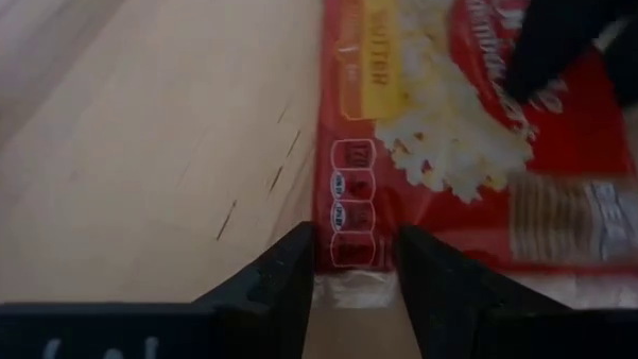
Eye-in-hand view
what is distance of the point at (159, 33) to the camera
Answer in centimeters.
13.9 centimeters
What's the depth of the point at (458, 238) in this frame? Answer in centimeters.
10.0 centimeters
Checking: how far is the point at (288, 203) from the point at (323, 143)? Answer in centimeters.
2.2 centimeters
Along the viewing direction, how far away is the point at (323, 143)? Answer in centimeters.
11.2 centimeters
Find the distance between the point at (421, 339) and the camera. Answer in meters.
0.085 meters
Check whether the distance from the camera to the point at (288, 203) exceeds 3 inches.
yes
